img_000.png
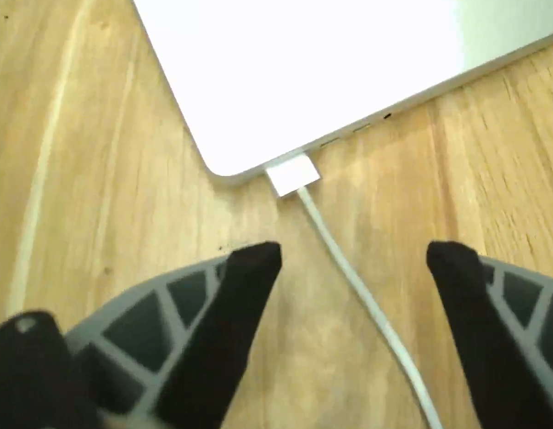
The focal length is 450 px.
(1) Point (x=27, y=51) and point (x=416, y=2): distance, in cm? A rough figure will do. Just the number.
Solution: 18
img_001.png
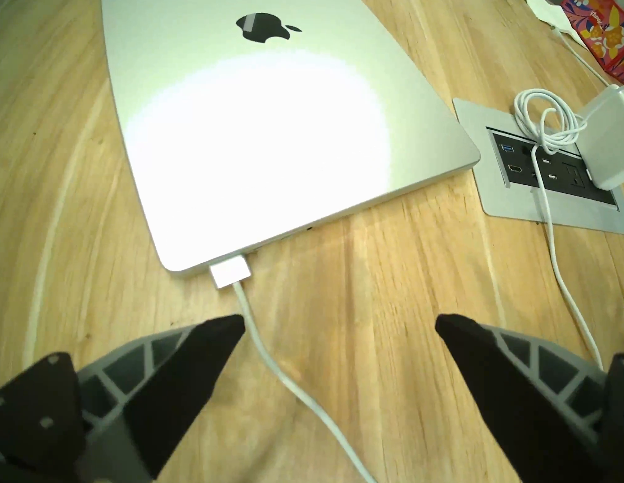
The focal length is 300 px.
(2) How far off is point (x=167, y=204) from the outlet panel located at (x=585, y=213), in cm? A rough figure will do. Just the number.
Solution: 35
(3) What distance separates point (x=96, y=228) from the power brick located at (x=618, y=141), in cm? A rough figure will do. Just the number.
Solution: 44
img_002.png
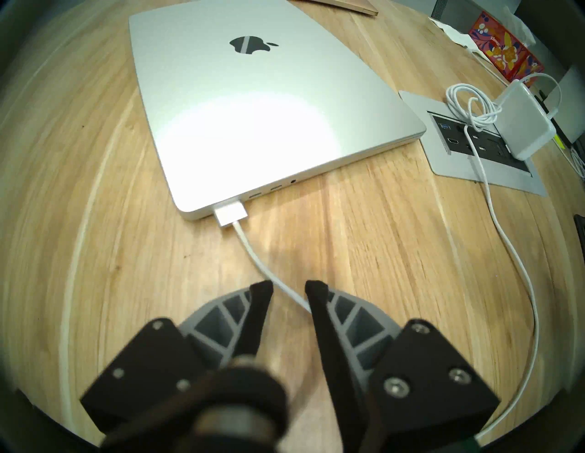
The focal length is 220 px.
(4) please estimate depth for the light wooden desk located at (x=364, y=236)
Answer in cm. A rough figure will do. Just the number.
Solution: 16
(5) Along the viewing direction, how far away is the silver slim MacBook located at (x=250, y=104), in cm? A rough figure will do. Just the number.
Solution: 16
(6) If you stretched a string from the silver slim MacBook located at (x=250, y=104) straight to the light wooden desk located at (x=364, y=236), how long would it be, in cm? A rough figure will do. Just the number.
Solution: 13
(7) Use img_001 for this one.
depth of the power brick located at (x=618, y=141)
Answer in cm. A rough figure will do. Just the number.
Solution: 23
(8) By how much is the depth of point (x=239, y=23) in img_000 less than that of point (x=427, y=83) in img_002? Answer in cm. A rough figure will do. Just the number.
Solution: 9
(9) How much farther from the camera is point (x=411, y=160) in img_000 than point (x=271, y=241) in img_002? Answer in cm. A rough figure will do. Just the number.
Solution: 4
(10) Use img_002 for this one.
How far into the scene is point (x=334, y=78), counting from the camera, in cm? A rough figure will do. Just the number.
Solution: 20
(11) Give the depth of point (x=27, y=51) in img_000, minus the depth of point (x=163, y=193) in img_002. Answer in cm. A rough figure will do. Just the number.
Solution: 5
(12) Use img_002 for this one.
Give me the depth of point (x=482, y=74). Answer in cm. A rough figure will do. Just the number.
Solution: 36
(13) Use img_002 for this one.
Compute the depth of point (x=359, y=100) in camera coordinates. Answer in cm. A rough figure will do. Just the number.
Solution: 19
